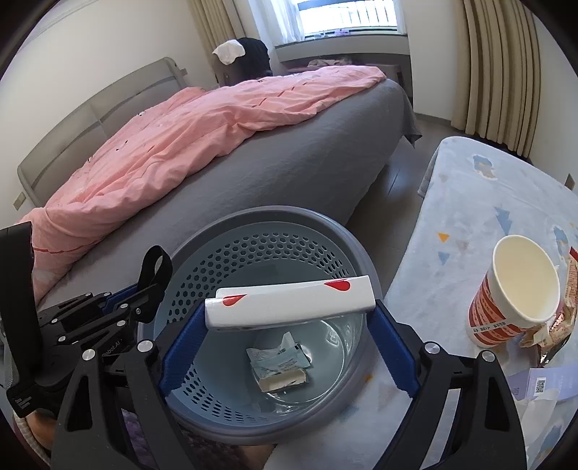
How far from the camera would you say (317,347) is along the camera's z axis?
38.6cm

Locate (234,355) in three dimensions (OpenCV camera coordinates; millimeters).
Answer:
(-103, 211, 369)

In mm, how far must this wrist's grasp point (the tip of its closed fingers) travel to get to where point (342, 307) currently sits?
36

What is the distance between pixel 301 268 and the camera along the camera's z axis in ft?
1.08

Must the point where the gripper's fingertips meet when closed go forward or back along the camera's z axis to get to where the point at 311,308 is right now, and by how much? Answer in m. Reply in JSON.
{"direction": "back", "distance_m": 0.025}

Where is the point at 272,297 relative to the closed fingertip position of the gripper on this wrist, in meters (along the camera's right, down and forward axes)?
(-0.009, -0.010, -0.022)

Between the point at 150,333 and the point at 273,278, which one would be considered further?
the point at 273,278

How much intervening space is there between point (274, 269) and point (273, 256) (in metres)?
0.03

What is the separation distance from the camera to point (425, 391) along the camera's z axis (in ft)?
0.15

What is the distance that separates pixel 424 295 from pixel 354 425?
0.426ft

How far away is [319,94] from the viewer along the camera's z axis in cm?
49.0

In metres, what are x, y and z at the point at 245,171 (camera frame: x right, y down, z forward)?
(-0.074, -0.120, 0.358)

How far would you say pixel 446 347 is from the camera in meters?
0.14

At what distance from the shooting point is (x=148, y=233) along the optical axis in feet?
0.98

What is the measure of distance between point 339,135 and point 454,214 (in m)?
0.33

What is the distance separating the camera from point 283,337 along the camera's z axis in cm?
37.5

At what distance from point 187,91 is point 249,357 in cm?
188.5

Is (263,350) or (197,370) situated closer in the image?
(197,370)

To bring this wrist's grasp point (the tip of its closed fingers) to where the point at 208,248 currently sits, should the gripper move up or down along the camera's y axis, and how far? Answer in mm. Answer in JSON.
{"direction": "up", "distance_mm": 28}

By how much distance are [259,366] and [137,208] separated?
361 millimetres

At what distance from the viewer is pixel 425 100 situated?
4.137 feet

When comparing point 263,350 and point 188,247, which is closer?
point 188,247

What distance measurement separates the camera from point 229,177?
1.152ft

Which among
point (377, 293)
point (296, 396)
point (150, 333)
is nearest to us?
point (377, 293)

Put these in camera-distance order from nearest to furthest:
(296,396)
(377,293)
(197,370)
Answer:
(377,293) → (197,370) → (296,396)

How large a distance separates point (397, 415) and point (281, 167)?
385 millimetres

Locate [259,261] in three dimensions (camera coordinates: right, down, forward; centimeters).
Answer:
(-4.7, 3.0, 34.0)
